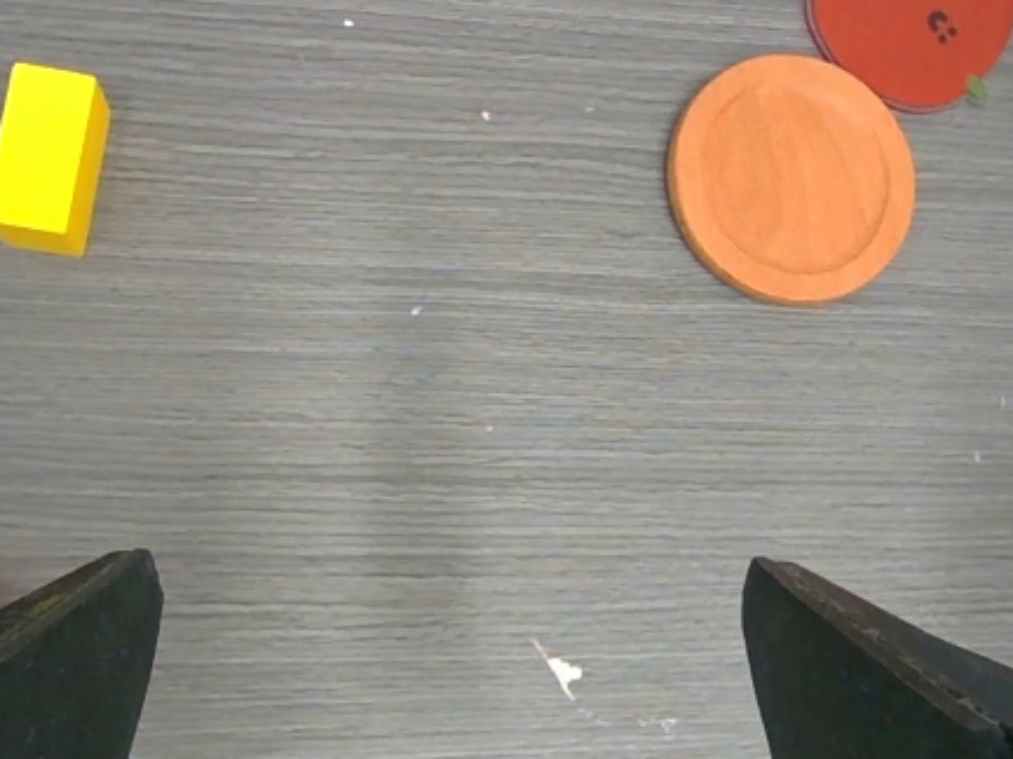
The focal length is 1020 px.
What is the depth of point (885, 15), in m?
0.37
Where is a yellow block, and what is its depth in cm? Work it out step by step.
Location: (34, 200)
Opposite edges: (30, 246), (64, 71)
Size in the image = √((64 - 30)² + (246 - 71)²) = 178 px
Real size ≈ 5.3 cm
Distance from the camera = focal length · real size / size in the image = 1020 · 5.3 / 178 = 30.4 cm
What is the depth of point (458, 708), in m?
0.33
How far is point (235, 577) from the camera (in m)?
0.32
